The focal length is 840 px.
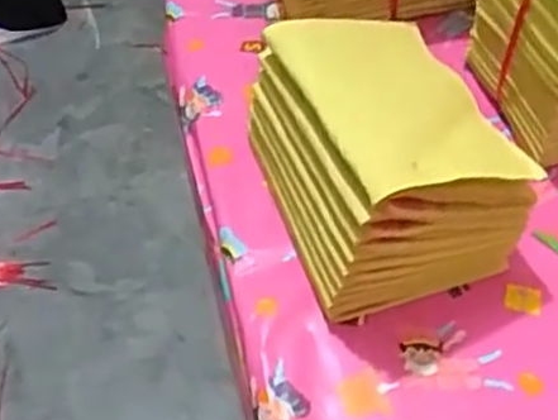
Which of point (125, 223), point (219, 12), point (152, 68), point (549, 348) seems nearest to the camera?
point (549, 348)

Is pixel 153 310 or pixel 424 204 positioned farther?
pixel 153 310

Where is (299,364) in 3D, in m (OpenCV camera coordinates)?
(0.012, 0.087, 0.491)

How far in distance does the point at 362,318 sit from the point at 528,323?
9.7cm

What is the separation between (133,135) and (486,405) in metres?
1.25

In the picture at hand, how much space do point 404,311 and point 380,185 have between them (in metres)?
0.11

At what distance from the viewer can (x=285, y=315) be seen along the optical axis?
0.51 meters

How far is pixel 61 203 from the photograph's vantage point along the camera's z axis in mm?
1533

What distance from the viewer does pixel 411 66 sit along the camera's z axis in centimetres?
53.0

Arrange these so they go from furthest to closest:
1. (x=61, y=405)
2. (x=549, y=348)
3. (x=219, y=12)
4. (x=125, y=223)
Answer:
(x=125, y=223) → (x=61, y=405) → (x=219, y=12) → (x=549, y=348)

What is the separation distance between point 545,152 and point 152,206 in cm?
103.8

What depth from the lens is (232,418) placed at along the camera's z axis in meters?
1.30

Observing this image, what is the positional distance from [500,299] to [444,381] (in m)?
0.07

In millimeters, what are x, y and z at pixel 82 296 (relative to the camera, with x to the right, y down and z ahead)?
(-322, 140, 1417)

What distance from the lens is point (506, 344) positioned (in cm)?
49.8

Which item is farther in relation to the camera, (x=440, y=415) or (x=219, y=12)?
(x=219, y=12)

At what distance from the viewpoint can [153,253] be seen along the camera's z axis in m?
1.45

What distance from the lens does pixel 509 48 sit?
56.3cm

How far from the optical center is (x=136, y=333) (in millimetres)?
1385

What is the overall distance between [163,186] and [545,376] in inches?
44.81

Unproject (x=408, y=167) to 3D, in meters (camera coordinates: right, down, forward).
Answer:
(0.068, -0.023, 0.443)

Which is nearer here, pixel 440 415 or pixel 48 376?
pixel 440 415

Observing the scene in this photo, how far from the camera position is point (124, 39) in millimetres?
1805
